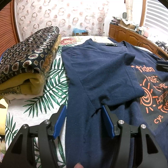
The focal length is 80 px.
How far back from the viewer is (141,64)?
0.209m

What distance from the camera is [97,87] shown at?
13.0cm

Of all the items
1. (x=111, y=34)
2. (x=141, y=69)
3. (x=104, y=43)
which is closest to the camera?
(x=141, y=69)

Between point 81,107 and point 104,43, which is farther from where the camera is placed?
point 104,43

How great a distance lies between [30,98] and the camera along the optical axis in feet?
0.408

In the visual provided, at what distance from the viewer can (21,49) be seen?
0.447 ft

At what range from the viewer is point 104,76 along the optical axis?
147 millimetres

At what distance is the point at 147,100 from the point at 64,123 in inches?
6.49

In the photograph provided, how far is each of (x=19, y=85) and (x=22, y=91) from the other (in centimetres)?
1.1

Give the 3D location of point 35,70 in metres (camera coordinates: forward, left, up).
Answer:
(0.100, 0.072, 0.019)

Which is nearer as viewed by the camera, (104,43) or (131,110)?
(131,110)

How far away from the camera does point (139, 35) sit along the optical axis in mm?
979

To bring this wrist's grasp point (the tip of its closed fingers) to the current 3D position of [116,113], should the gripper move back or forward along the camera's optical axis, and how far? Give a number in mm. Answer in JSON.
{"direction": "back", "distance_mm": 24}

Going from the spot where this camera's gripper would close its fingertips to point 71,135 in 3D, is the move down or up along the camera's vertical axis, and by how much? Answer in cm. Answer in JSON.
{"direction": "down", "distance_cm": 2.8}

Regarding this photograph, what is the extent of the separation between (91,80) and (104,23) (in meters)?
2.210

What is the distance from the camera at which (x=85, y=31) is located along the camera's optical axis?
157.5 cm

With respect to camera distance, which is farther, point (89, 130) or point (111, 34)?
point (111, 34)

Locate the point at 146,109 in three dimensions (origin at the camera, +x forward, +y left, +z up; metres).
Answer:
(0.111, -0.120, -0.047)

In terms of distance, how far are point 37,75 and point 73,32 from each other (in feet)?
6.346

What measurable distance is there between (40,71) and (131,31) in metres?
1.739

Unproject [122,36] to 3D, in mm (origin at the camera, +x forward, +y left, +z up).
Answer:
(1415, -865, 1084)

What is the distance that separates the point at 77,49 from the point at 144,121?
0.243m

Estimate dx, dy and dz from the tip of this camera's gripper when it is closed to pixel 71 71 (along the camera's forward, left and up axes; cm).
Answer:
(2.9, 2.6, 6.3)

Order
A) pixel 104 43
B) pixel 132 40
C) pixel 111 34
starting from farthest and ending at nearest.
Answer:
pixel 111 34 → pixel 132 40 → pixel 104 43

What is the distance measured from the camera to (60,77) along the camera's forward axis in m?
0.166

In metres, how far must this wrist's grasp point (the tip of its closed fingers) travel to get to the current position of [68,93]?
0.035

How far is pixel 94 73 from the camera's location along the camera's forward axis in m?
0.149
